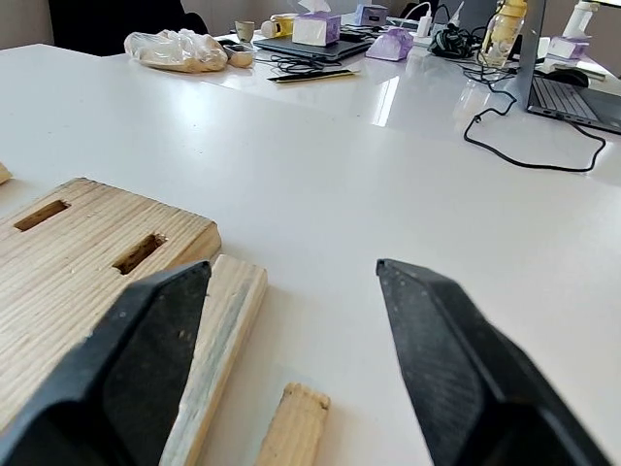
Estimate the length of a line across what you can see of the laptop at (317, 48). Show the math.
True size ≈ 29.9 cm
Edges: (256, 46), (363, 51)
Size in pixels = √((363 - 256)² + (51 - 46)²) = 107 px
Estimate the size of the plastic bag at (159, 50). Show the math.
True size ≈ 19.1 cm
Edges: (125, 50), (223, 50)
Size in pixels = 223 - 125 = 98 px
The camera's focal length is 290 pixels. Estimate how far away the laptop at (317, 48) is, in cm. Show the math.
Depth = focal length × true size / size in pixels = 290 × 29.9 / 107 = 81.0 cm
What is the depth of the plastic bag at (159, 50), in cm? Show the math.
Depth = focal length × true size / size in pixels = 290 × 19.1 / 98 = 56.5 cm
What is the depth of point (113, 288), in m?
0.169
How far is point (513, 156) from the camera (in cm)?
40.5
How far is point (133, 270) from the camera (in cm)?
18.0
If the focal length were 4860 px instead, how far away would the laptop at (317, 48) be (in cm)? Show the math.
Depth = focal length × true size / size in pixels = 4860 × 29.9 / 107 = 1358.1 cm
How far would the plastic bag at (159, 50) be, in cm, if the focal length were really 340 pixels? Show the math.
Depth = focal length × true size / size in pixels = 340 × 19.1 / 98 = 66.3 cm
